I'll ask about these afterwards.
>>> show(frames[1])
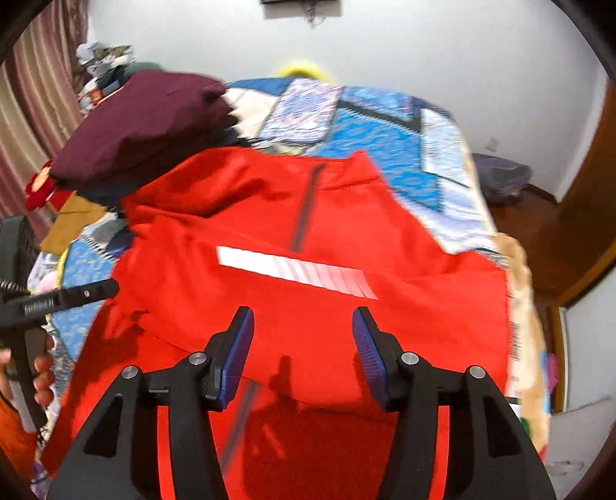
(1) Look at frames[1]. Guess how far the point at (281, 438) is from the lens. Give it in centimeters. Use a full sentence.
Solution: The z-distance from the camera to the point at (281, 438) is 14.3 cm.
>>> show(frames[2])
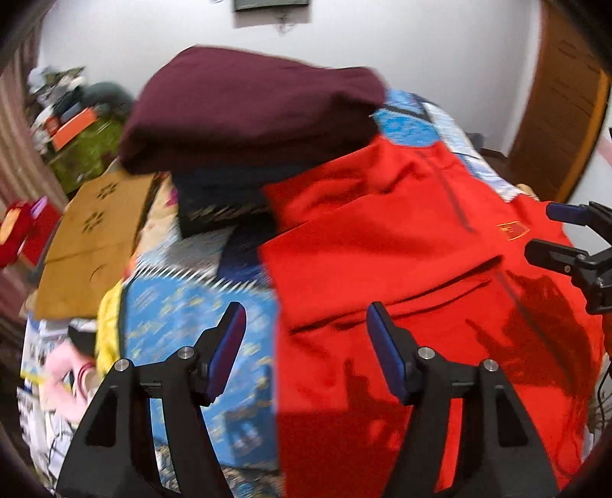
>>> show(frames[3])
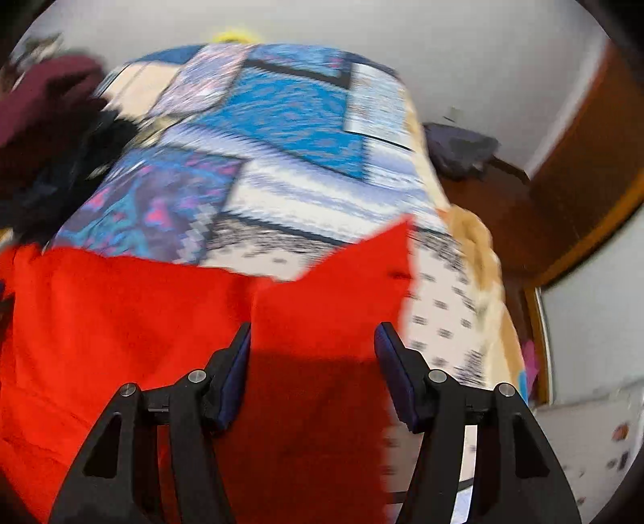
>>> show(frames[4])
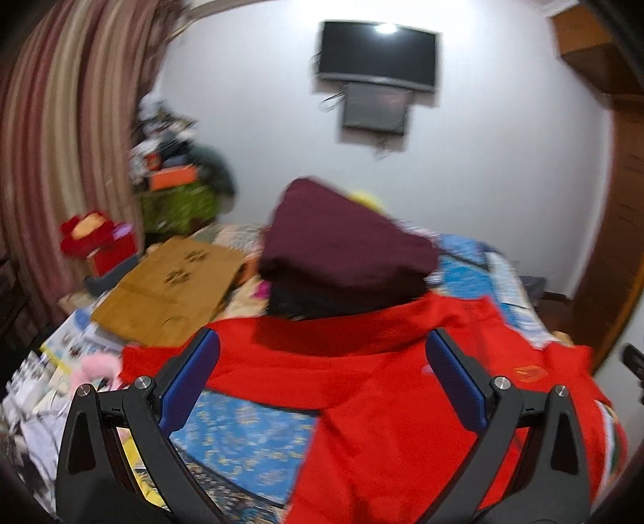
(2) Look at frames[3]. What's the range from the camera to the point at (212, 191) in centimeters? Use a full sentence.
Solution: Measured from the camera, the point at (212, 191) is 21.6 cm away.
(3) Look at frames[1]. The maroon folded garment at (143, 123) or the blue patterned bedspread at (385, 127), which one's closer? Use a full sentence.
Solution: Out of the blue patterned bedspread at (385, 127) and the maroon folded garment at (143, 123), closest to the camera is the maroon folded garment.
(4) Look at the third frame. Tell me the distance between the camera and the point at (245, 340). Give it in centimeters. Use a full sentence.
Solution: In camera coordinates, the point at (245, 340) has a depth of 10.0 cm.
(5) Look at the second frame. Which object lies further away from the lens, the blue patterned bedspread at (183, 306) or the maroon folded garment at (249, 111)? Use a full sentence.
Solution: As for the blue patterned bedspread at (183, 306) and the maroon folded garment at (249, 111), the farther away is the blue patterned bedspread.
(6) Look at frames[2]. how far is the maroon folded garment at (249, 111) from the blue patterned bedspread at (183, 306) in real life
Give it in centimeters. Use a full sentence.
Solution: The blue patterned bedspread at (183, 306) and the maroon folded garment at (249, 111) are 20.0 cm apart.
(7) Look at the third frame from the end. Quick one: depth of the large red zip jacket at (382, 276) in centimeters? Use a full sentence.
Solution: The camera sees the large red zip jacket at (382, 276) at a depth of 22.3 cm.
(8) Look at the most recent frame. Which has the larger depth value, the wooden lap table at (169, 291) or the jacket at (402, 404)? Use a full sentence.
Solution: Seen from the camera, of the wooden lap table at (169, 291) and the jacket at (402, 404) the further one is the wooden lap table.
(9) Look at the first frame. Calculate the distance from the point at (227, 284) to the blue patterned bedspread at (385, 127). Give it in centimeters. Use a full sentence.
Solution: The point at (227, 284) and the blue patterned bedspread at (385, 127) are 49.5 cm apart.
